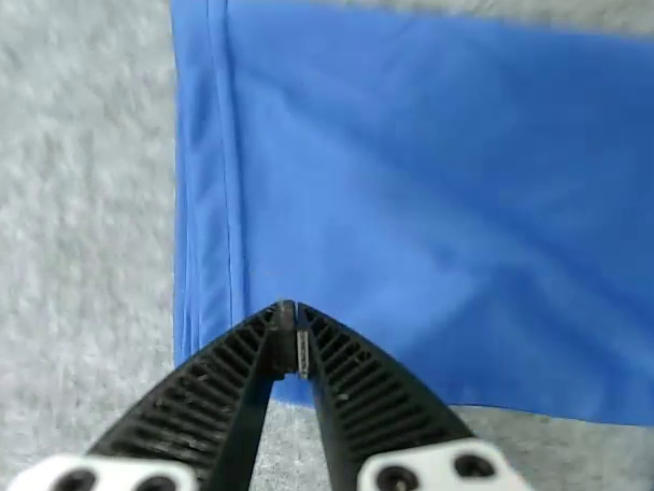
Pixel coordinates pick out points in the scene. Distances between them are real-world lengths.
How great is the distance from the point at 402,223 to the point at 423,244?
0.012m

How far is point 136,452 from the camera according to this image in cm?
8.2

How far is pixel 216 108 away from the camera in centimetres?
18.0

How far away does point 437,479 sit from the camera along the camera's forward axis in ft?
0.241

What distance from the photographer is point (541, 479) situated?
0.222 m

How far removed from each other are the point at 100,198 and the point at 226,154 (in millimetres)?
53

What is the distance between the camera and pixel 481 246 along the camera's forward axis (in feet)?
0.636

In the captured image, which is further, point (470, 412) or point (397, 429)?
point (470, 412)

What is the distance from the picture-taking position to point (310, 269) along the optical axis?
196 millimetres

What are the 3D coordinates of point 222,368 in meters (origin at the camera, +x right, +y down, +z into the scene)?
(-0.022, 0.026, 0.103)

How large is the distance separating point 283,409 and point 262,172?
100 millimetres

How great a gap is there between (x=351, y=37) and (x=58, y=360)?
17.6 centimetres

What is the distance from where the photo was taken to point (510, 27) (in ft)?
0.576

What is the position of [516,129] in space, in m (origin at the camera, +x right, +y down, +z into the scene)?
(0.070, -0.043, 0.184)

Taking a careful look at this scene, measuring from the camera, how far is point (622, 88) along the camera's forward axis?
180 millimetres

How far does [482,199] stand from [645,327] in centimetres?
8.6

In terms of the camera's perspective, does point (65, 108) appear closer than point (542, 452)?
Yes

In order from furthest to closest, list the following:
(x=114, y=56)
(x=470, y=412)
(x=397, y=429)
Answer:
(x=470, y=412), (x=114, y=56), (x=397, y=429)

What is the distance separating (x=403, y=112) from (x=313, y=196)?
46mm

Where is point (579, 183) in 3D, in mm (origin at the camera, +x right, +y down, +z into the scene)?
(96, -24, 190)

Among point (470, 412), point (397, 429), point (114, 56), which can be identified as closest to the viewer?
point (397, 429)

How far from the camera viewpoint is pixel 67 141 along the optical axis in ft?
0.598
